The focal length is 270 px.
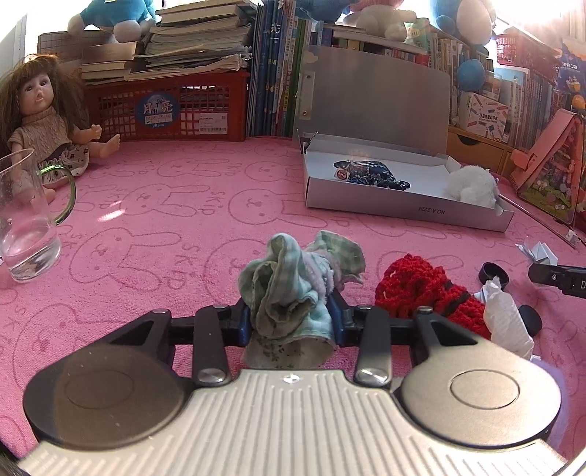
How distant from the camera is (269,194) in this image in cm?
31.9

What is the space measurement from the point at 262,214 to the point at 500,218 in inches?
12.39

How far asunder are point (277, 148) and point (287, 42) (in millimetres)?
214

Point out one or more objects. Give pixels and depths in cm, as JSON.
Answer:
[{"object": "crumpled green checked cloth", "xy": [293, 289], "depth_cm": 10.8}]

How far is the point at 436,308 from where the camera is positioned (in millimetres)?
144

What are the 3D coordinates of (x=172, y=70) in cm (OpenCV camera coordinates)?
(-19.7, -26.1, 36.2)

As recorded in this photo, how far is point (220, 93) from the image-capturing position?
1.512ft

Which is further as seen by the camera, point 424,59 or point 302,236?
point 424,59

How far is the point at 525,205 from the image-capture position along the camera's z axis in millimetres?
423

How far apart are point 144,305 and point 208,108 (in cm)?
42.8

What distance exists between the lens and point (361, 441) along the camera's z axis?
0.128ft

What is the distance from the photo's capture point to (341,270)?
0.146 meters

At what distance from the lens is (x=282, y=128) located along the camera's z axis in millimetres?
520

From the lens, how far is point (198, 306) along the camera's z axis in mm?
174

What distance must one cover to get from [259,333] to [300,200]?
218 millimetres

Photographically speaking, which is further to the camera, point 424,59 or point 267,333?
point 424,59

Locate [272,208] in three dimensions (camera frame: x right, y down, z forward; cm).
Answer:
(-2.2, -2.3, 29.3)

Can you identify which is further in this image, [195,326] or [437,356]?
[195,326]
